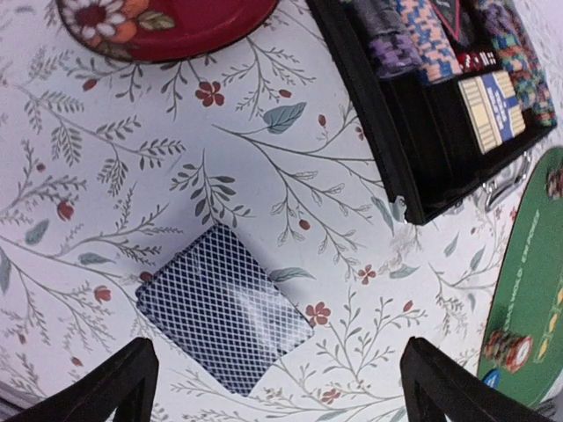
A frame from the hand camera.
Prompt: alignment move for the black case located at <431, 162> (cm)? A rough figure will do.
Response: right: 12 cm, then up: 3 cm

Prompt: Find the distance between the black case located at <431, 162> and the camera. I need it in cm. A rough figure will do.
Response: 21 cm

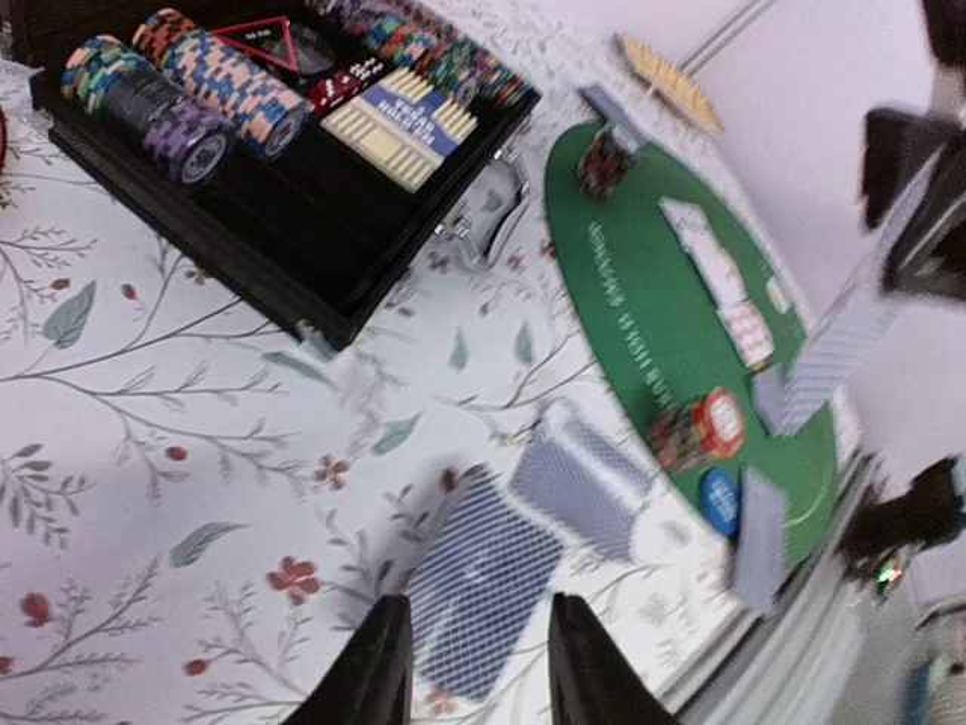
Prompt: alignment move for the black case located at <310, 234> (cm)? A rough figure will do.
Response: left: 8 cm, then up: 4 cm

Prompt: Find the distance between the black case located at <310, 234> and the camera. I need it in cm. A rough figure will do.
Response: 23 cm

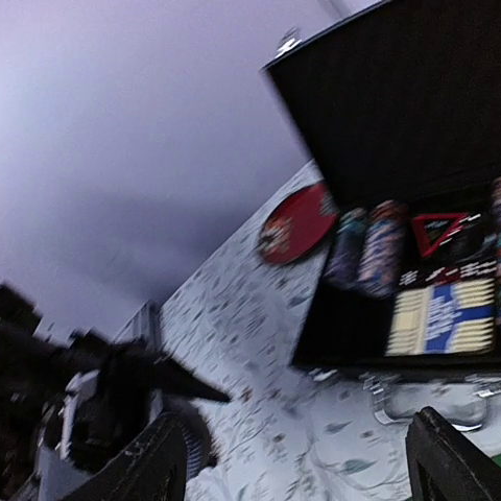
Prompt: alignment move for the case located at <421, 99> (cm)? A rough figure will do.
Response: right: 13 cm, then up: 9 cm

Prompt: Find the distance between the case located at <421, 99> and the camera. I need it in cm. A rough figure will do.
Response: 32 cm

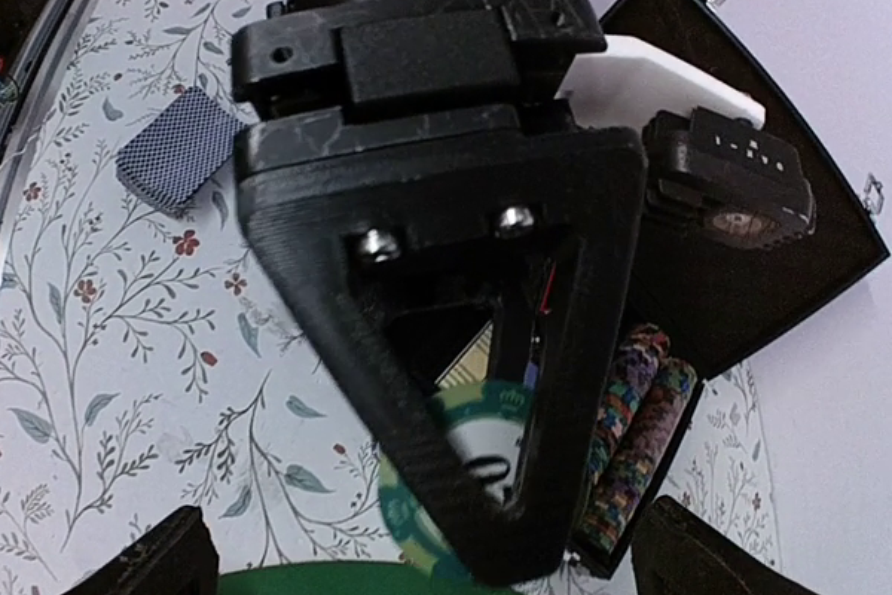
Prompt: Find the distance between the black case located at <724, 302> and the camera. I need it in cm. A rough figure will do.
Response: 38 cm

